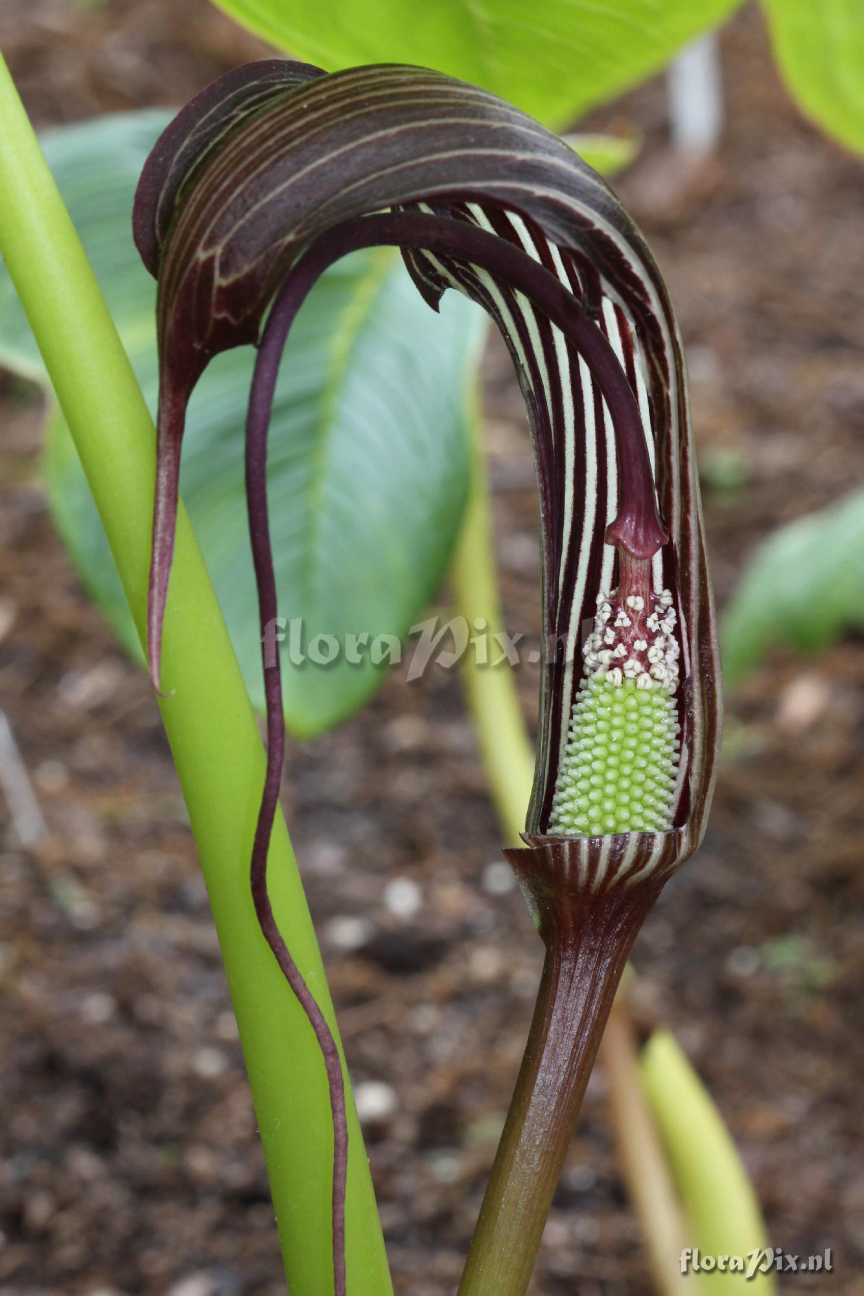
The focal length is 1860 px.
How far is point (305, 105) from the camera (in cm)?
25.6
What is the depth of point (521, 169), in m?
0.257
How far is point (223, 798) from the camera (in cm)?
27.8
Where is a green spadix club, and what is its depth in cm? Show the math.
Location: (621, 722)
Endpoints: (603, 833), (642, 595)
Apparent size = √((642 − 603)² + (833 − 595)²) = 241 px
Actual size ≈ 3.7 cm
Depth = focal length × actual size / apparent size = 1860 × 3.7 / 241 = 28.6 cm
